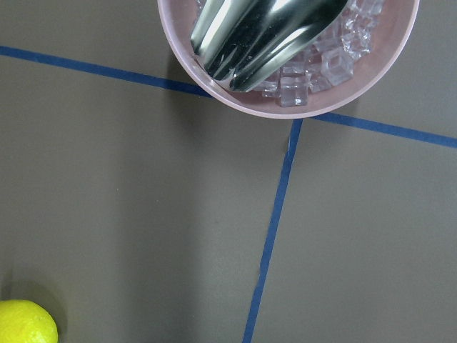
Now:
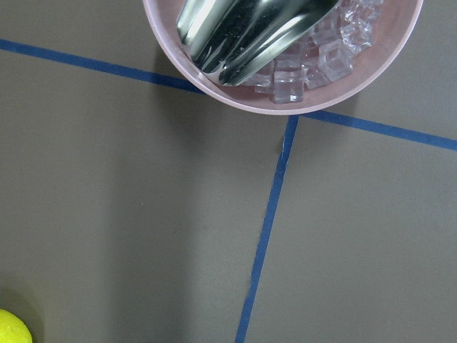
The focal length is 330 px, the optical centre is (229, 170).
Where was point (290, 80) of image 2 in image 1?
[295, 86]
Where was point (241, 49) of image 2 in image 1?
[250, 58]
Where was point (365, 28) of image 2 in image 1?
[364, 36]
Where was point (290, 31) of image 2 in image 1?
[295, 41]
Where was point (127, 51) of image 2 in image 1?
[141, 59]
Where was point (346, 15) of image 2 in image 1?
[347, 23]
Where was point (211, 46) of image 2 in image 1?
[222, 56]
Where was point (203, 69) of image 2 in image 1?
[214, 77]
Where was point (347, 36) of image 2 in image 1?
[348, 44]
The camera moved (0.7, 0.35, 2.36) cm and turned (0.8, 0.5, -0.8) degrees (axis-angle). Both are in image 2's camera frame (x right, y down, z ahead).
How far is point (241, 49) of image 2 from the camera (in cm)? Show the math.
Match in image 1: (250, 58)
Lens distortion: small
Without the rotation = (250, 58) rotated by (-0.8, -0.5, 0.8) degrees = (249, 63)
Shift in y = 63 − 49 = 14 px
Pixels from centre = 63 − 170 = -107 px
Depth = (focal length × move down − pixels from centre × move ahead) / shift = (330 × 0.35 − (-107) × 2.36) / 14 = (115.5 − (-252.52)) / 14 = 368.02 / 14 = 26.3 cm
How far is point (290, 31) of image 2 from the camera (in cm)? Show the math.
Match in image 1: (295, 41)
Lens distortion: small
Without the rotation = (295, 41) rotated by (-0.8, -0.5, 0.8) degrees = (293, 47)
Shift in y = 47 − 31 = 16 px
Pixels from centre = 47 − 170 = -123 px
Depth = (focal length × move down − pixels from centre × move ahead) / shift = (330 × 0.35 − (-123) × 2.36) / 16 = (115.5 − (-290.28)) / 16 = 405.78 / 16 = 25.4 cm
